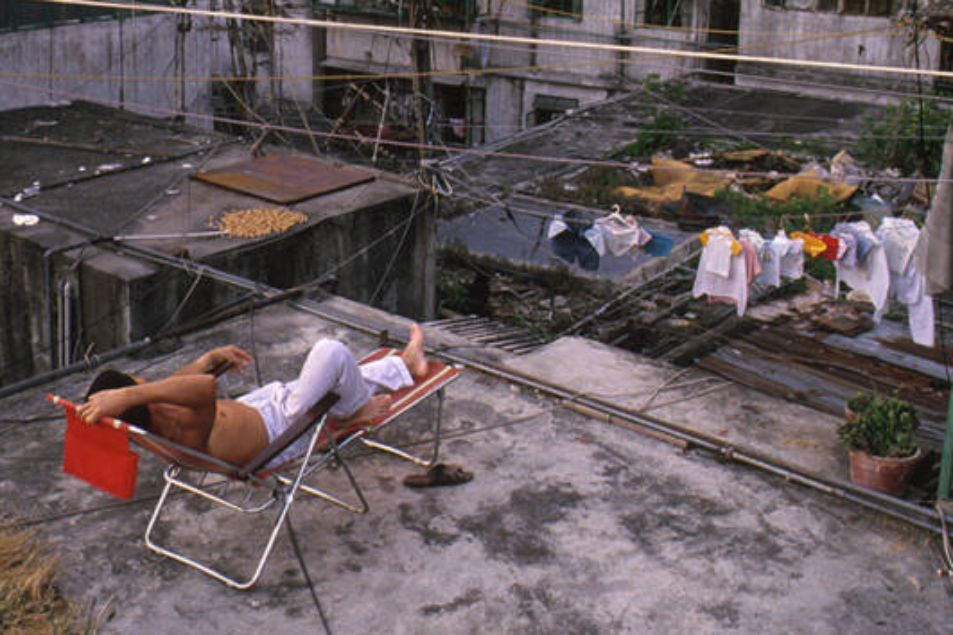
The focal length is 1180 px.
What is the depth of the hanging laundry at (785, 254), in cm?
974.2
